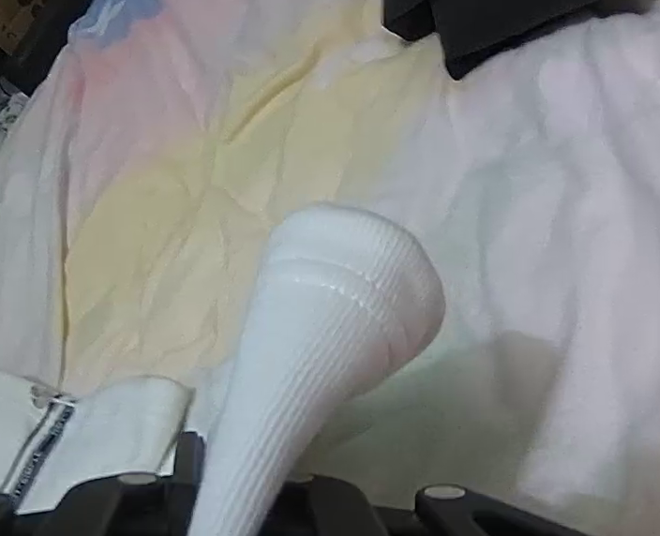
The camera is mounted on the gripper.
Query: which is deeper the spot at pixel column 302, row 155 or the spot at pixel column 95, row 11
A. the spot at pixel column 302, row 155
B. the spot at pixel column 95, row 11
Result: B. the spot at pixel column 95, row 11
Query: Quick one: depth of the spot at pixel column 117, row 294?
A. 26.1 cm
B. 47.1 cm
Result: B. 47.1 cm
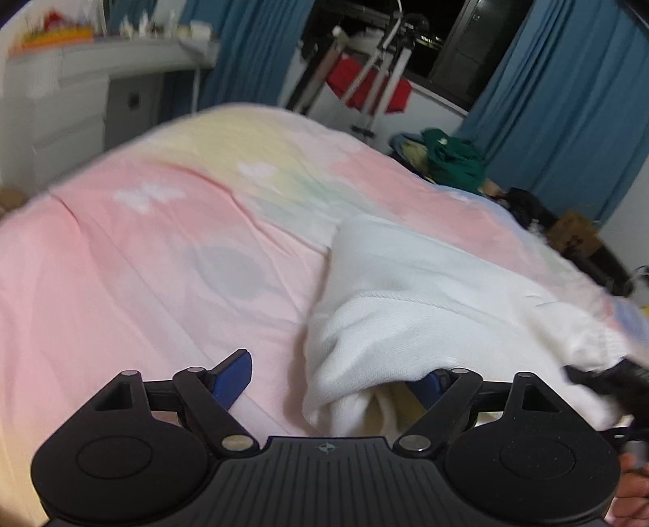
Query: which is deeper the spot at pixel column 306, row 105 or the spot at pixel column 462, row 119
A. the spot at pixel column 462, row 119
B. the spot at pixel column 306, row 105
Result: A. the spot at pixel column 462, row 119
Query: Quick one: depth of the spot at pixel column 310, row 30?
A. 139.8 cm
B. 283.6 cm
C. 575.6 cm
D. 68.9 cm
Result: A. 139.8 cm
